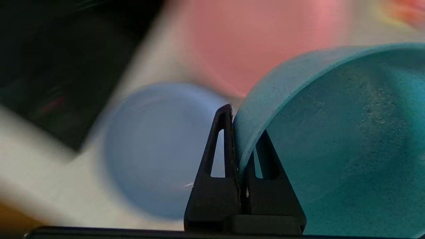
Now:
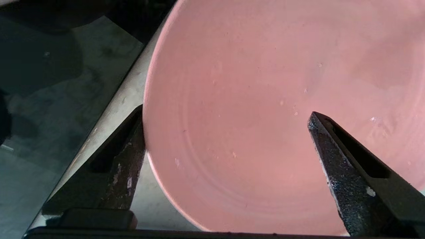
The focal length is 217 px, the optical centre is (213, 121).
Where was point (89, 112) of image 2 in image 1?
[128, 36]
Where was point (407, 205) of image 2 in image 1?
on the gripper
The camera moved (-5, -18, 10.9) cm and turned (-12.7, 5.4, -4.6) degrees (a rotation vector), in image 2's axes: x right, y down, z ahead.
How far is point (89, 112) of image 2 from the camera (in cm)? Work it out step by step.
Match in image 1: (128, 36)
Lens distortion: small
With the camera's turn undone = (128, 36) rotated by (12.7, -5.4, 4.6) degrees = (101, -41)
Disparity in y = -41 - 112 = -153 px
Pixels from centre = -41 - 121 = -162 px
Depth = (focal length * move down - pixels from centre * move ahead) / disparity = (217 * (-18) - (-162) * 10.9) / (-153) = (-3906 - (-1765.8)) / (-153) = -2140.2 / (-153) = 14.0 cm
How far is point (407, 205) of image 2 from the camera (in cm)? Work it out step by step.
Match in image 1: it moves with the camera, so can't triangulate
Depth: about 6.1 cm
